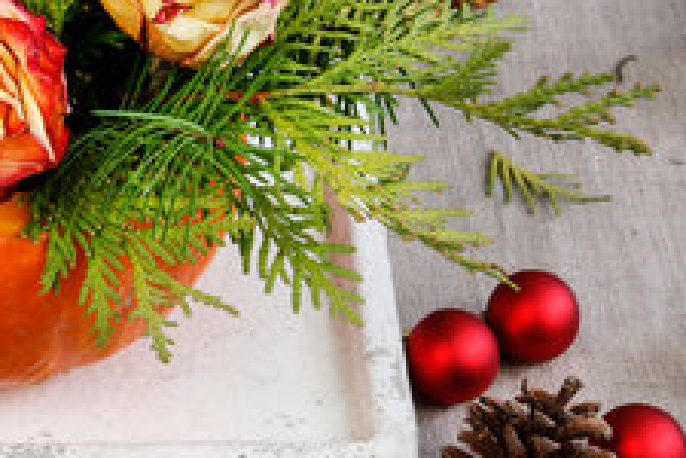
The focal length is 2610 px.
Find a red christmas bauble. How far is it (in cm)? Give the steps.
Position in the image: (452, 355)
Edges: (446, 404), (455, 309)
Size in pixels = sqrt((455 - 446)**2 + (404 - 309)**2) = 95 px
Physical size ~ 3.1 cm
Depth = focal length * physical size / size in pixels = 2610 * 3.1 / 95 = 85.2 cm
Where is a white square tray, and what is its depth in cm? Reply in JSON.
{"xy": [120, 407], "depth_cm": 86.0}
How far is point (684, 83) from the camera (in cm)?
99.5
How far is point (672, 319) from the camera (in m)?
0.913
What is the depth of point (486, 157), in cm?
96.9
